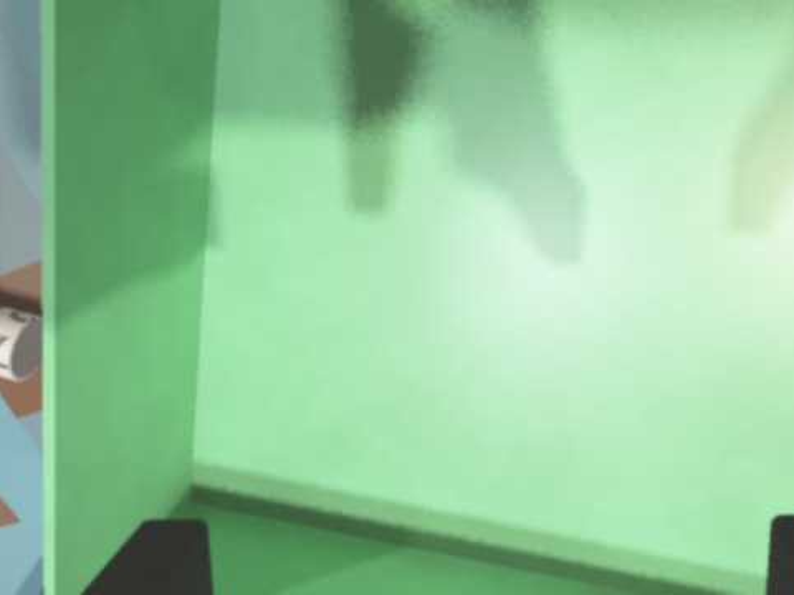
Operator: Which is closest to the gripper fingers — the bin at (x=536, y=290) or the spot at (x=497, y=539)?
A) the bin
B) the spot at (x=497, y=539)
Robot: A
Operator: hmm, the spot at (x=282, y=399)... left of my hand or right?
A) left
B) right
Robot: A
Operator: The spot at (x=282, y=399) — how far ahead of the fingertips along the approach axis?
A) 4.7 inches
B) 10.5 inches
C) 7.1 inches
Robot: A
